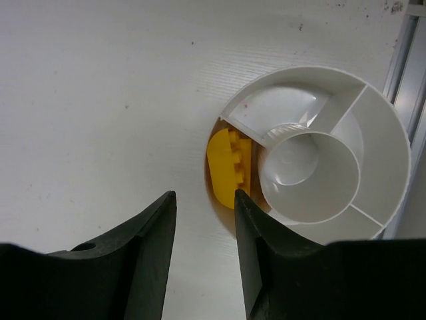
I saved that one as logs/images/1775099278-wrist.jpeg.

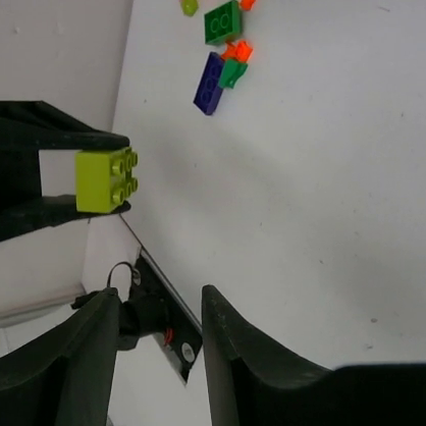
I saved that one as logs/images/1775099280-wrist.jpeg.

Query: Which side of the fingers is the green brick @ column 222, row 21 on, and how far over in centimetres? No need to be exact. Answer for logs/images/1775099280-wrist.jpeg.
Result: 6 cm to the right, approximately.
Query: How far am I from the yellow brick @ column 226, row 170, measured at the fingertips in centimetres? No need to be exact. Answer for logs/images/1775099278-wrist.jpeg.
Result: approx 6 cm
